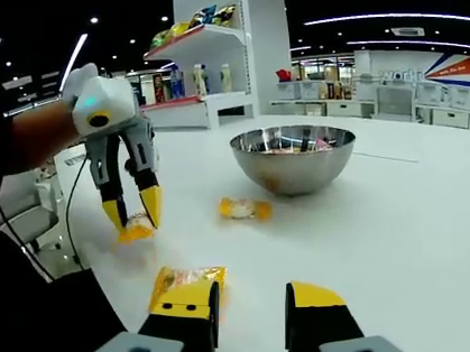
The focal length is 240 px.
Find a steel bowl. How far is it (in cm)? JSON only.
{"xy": [292, 159], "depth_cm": 28.8}
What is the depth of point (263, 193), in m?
0.395
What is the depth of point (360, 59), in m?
5.538
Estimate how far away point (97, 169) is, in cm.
24.7
